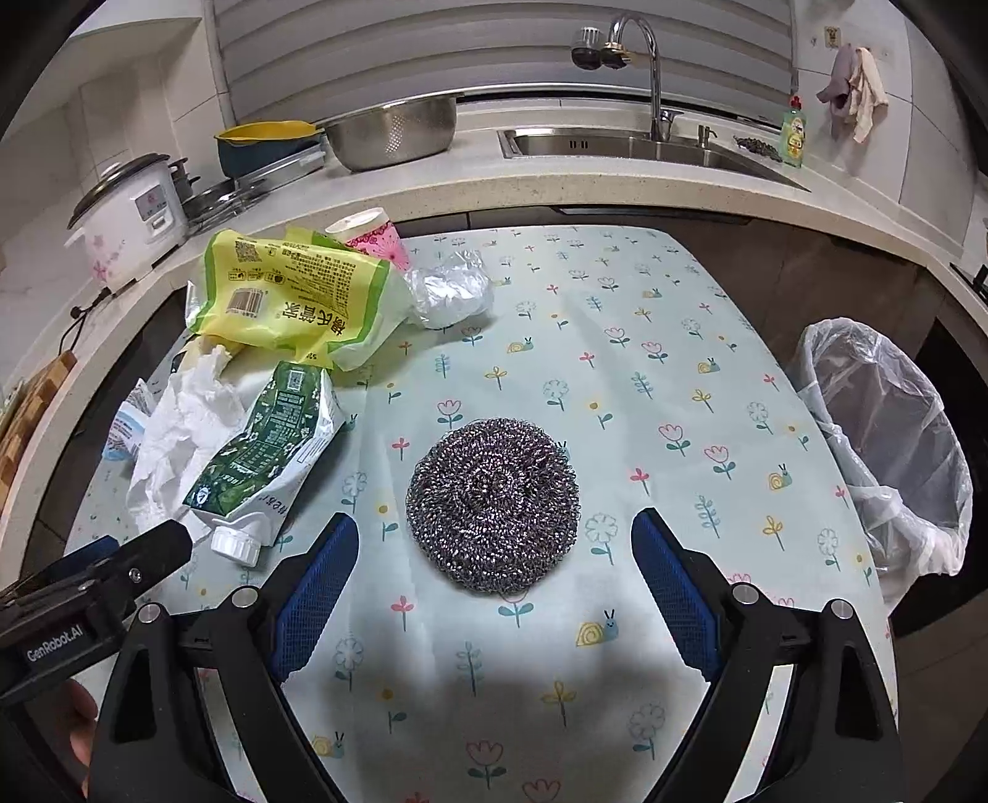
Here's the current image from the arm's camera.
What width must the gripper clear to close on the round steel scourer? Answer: About 0.071 m across.
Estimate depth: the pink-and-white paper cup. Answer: Its depth is about 0.291 m.
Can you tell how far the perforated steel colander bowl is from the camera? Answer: The perforated steel colander bowl sits about 0.476 m away.
